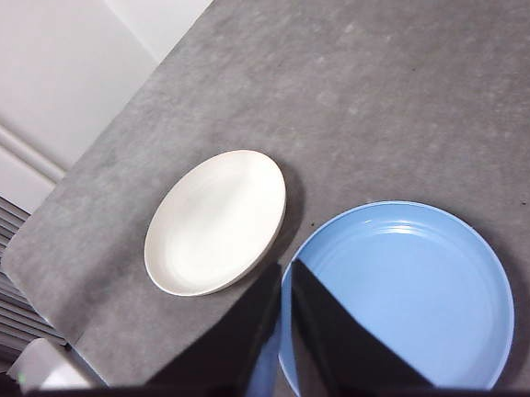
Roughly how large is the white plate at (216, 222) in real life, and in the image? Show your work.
Actual size: about 19.4 cm
Edge pixels: (155, 284), (275, 164)
Size in pixels = sqrt((275 - 155)^2 + (284 - 164)^2) = 170 px
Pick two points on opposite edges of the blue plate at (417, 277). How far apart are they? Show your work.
Actual size: about 17.7 cm
Edge pixels: (344, 213), (507, 356)
Size in pixels = sqrt((507 - 344)^2 + (356 - 213)^2) = 217 px
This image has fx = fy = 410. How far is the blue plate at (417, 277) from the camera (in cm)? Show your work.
Depth = focal length * actual size / size in pixels = 410 * 17.7 / 217 = 33.4 cm
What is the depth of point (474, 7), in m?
0.540
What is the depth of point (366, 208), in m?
0.404
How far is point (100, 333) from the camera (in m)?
0.506
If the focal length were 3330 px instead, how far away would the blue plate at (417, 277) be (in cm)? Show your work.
Depth = focal length * actual size / size in pixels = 3330 * 17.7 / 217 = 271.6 cm
